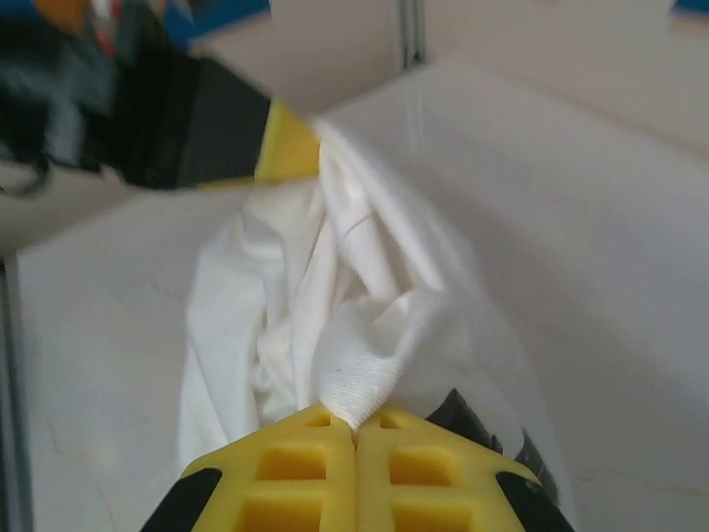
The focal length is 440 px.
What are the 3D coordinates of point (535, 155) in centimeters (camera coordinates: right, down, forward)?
(21.5, -13.0, 50.9)

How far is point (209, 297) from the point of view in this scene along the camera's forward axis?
0.899 ft

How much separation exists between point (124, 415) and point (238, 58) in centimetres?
49.1

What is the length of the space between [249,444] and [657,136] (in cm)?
59.1

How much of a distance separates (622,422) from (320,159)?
0.280m

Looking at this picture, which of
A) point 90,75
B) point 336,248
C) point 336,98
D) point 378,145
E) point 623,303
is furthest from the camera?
point 336,98

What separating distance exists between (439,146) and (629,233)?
239 millimetres

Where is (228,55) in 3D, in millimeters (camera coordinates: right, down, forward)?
(-174, -295, 607)

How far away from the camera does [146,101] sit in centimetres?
17.4

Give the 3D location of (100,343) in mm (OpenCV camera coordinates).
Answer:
(-248, 76, 424)

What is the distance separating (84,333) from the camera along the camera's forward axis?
436 mm

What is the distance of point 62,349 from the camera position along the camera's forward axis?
427 millimetres

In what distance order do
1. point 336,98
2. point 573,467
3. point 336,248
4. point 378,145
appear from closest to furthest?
1. point 336,248
2. point 573,467
3. point 378,145
4. point 336,98

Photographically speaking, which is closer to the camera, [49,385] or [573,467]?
[573,467]

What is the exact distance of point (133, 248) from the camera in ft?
1.677

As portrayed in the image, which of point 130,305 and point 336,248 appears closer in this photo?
point 336,248

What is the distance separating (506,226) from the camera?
0.443 m

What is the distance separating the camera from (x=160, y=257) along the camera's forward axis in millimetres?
493

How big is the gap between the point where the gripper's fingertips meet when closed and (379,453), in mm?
26

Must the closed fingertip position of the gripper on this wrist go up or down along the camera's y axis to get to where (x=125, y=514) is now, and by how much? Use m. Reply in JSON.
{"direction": "down", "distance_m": 0.148}

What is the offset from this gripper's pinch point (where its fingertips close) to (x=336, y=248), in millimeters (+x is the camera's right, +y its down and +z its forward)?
(-9, -41, 104)

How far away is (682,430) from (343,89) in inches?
25.90

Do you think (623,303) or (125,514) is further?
(623,303)

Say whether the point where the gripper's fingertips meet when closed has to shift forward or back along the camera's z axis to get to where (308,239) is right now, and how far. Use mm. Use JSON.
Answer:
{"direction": "forward", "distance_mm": 118}

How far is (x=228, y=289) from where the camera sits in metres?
0.266

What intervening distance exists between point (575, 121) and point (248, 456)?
59.5 centimetres

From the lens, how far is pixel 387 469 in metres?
0.065
